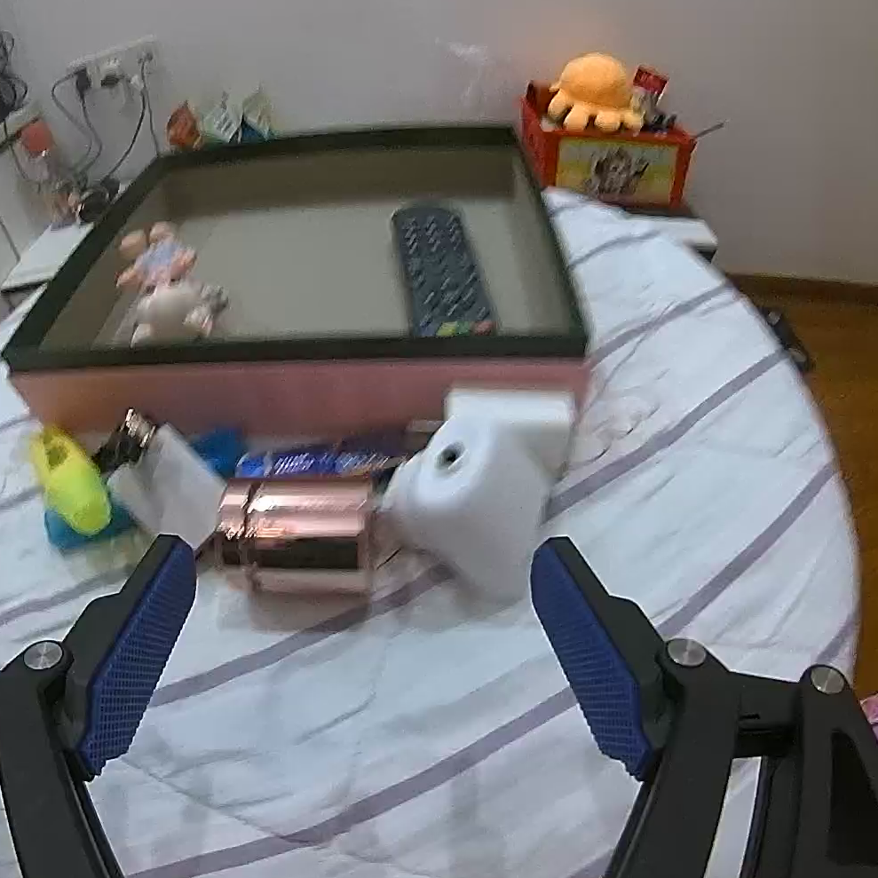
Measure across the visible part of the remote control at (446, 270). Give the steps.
Actual span ≈ 4.6 cm
Edge pixels: (401, 279), (479, 264)
Span in the image = √((479 − 401)² + (279 − 264)²) = 79 px
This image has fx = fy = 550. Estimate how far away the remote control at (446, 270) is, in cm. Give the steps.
Distance = focal length × actual span ÷ span in the image = 550 × 4.6 ÷ 79 = 32.0 cm
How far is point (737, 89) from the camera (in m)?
0.901
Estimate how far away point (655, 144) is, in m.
0.849
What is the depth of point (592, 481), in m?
0.217
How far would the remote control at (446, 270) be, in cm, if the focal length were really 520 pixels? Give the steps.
Distance = focal length × actual span ÷ span in the image = 520 × 4.6 ÷ 79 = 30.3 cm
